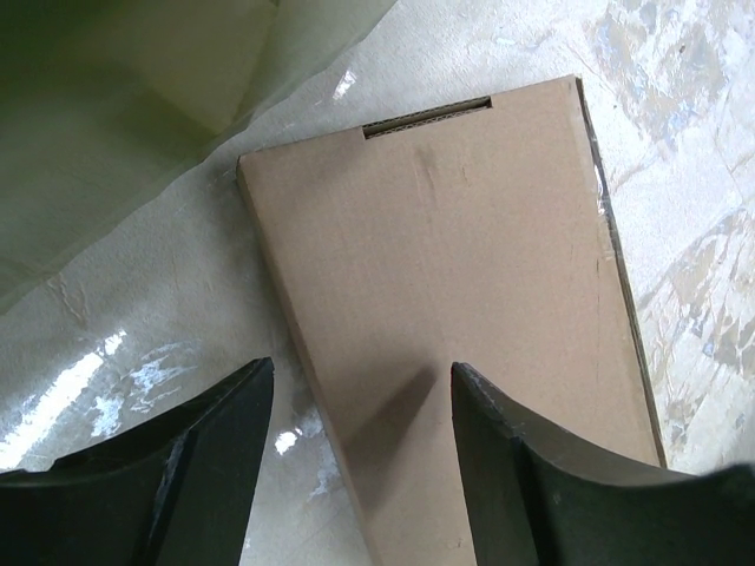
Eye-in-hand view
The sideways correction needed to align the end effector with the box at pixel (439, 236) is 27 mm to the right.
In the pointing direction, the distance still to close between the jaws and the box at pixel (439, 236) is 38 mm.
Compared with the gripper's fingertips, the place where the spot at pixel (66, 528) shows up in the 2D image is lower.
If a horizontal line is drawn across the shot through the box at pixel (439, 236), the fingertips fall below it.
